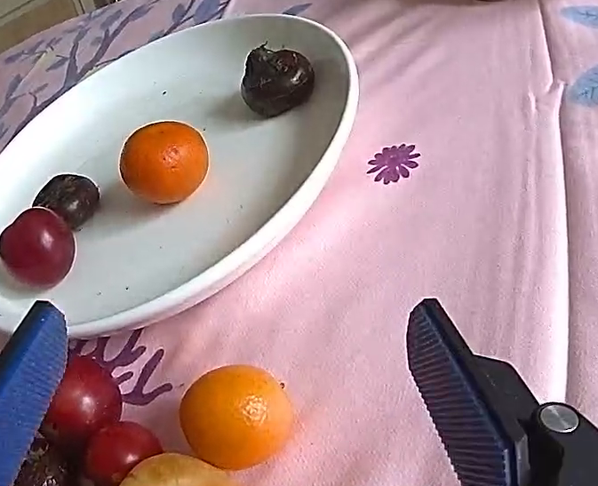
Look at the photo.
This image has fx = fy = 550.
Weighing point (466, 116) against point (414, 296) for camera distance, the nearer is point (414, 296).
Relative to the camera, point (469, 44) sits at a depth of 29.8 cm.
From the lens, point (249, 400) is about 17.2 cm away.
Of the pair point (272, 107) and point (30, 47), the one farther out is point (30, 47).
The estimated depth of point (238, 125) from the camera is 31.7 cm.
